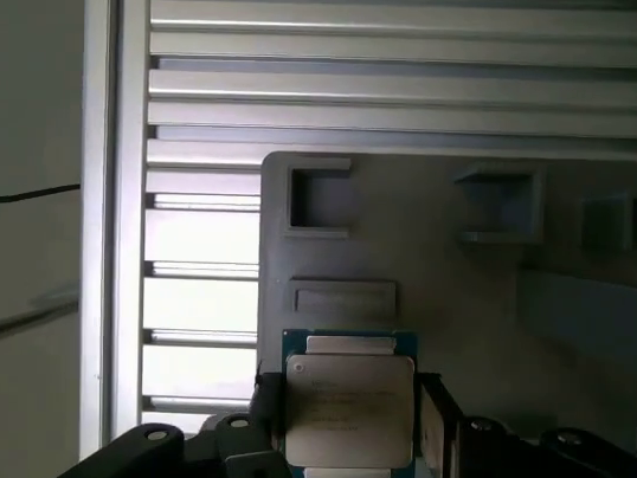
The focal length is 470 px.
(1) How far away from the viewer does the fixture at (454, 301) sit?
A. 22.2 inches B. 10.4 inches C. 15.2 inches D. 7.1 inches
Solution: B. 10.4 inches
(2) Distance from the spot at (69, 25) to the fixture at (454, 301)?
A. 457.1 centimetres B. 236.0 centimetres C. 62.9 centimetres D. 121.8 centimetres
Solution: D. 121.8 centimetres
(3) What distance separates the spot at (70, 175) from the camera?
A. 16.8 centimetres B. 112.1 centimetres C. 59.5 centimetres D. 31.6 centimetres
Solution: B. 112.1 centimetres
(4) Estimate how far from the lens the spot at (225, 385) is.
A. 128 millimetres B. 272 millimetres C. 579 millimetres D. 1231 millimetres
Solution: B. 272 millimetres
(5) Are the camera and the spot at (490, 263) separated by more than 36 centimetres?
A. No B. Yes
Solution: A. No
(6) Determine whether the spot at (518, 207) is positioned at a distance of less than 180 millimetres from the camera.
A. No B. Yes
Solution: A. No
